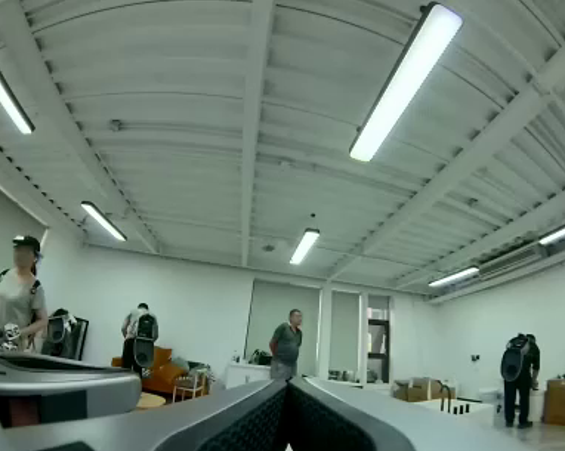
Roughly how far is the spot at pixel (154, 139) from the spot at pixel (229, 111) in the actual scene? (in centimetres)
91.0 cm.

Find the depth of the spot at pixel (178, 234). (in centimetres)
398.6 cm.

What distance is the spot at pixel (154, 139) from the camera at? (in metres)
2.143 m.

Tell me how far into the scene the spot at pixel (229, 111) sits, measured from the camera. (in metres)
1.854 m.

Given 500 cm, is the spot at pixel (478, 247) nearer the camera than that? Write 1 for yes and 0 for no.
1

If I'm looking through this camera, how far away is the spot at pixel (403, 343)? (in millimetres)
4516 mm.

